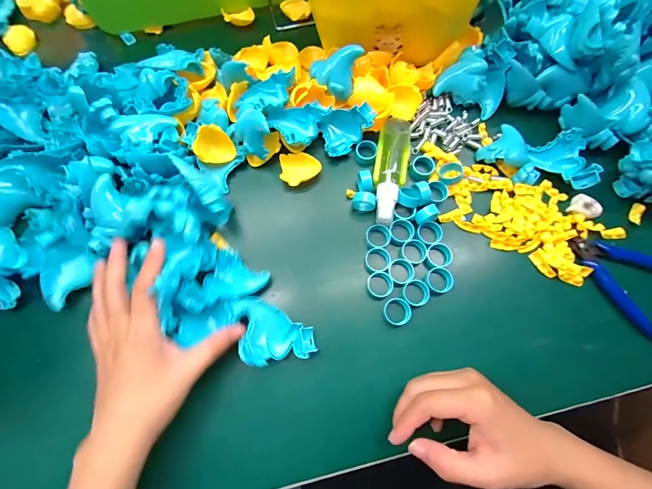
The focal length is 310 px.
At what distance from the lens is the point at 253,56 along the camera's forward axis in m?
0.403

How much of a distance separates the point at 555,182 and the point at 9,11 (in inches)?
31.09

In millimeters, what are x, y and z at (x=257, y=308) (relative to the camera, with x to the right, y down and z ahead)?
(-66, 62, 301)

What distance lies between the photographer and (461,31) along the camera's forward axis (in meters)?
0.371

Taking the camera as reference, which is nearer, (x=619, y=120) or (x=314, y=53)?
(x=619, y=120)

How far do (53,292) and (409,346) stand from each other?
0.361 m

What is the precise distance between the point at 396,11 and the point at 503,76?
142 millimetres

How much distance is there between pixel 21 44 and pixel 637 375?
82.8cm

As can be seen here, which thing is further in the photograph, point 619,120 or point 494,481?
point 619,120

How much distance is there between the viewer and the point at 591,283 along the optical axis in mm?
318

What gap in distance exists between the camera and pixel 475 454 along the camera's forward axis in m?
0.226

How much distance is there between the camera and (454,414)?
23.1 cm

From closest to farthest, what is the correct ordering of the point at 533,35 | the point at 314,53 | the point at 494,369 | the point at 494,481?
the point at 494,481, the point at 494,369, the point at 533,35, the point at 314,53

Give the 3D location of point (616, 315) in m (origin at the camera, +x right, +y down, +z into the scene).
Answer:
(0.287, 0.070, 0.310)

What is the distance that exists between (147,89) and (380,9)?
0.911 ft

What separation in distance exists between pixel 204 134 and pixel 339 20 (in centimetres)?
20.2

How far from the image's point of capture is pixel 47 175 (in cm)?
33.4

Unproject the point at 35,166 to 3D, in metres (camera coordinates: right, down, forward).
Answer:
(-0.305, -0.082, 0.330)

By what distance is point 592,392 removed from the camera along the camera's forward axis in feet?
0.948

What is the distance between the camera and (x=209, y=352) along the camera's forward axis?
268mm

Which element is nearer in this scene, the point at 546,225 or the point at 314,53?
the point at 546,225

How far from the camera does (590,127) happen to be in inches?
13.19

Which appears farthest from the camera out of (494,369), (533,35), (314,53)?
(314,53)
